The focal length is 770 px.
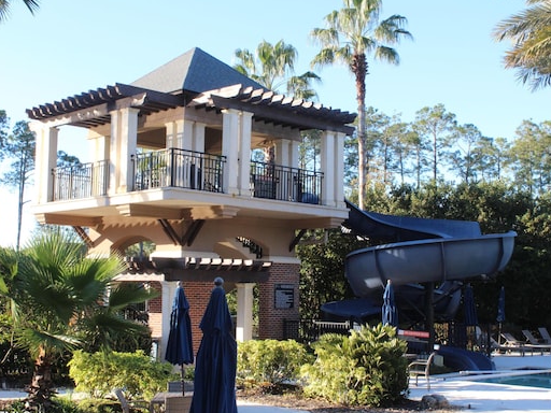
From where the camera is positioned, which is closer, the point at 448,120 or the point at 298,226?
the point at 298,226

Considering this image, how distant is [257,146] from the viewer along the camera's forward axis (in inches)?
1034

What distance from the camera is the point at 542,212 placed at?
33.1 m

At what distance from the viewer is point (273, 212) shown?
70.5 feet

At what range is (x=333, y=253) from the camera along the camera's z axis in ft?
103

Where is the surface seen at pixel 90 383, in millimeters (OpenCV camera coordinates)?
(-2914, 2795, 12218)

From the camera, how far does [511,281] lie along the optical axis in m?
32.0

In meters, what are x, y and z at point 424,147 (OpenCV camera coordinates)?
(13.21, -5.20, 68.42)

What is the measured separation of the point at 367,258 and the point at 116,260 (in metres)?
13.4

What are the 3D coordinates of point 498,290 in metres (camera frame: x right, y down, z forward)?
(9.34, 3.53, 32.27)

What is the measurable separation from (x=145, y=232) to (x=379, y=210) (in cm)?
1461

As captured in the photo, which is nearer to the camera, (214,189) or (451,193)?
(214,189)

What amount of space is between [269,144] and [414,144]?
44527 millimetres

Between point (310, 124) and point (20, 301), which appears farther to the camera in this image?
point (310, 124)

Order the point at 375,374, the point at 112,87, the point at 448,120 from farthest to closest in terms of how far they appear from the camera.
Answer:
1. the point at 448,120
2. the point at 112,87
3. the point at 375,374

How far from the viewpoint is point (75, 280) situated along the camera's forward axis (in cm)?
1031

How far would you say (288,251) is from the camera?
23745 millimetres

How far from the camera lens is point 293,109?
2157cm

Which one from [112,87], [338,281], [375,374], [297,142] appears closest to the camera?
[375,374]

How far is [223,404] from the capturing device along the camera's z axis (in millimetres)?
9359

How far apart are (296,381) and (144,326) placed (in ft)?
19.9

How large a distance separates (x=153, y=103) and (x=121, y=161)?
1817mm

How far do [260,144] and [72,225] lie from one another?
21.6 ft
